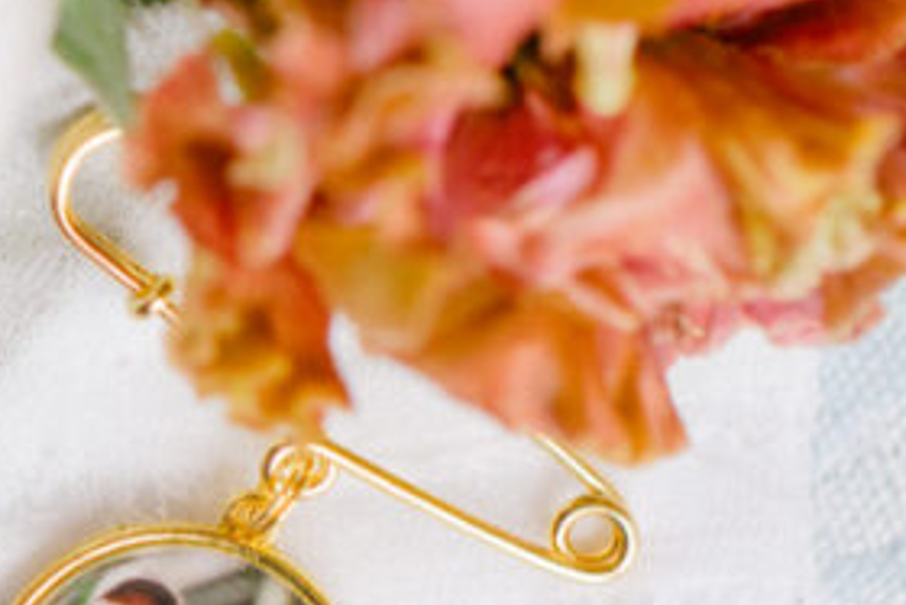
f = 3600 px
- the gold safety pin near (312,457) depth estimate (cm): 22.4
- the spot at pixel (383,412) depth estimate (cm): 22.5
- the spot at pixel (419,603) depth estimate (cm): 22.8
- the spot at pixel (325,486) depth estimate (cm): 22.8
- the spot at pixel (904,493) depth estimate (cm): 23.7
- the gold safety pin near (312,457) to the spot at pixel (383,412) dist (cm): 0.5
